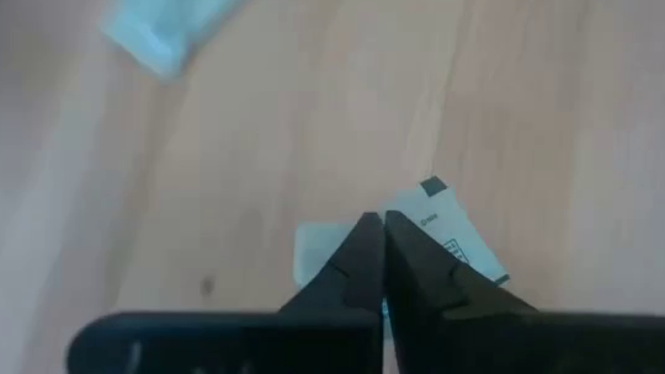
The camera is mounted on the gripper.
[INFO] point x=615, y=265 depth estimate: 13.0 centimetres
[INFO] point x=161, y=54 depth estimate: 14.7 centimetres
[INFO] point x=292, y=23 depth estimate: 14.9 centimetres
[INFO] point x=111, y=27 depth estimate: 14.9 centimetres
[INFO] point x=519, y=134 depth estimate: 13.9 centimetres
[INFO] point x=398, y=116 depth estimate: 14.1 centimetres
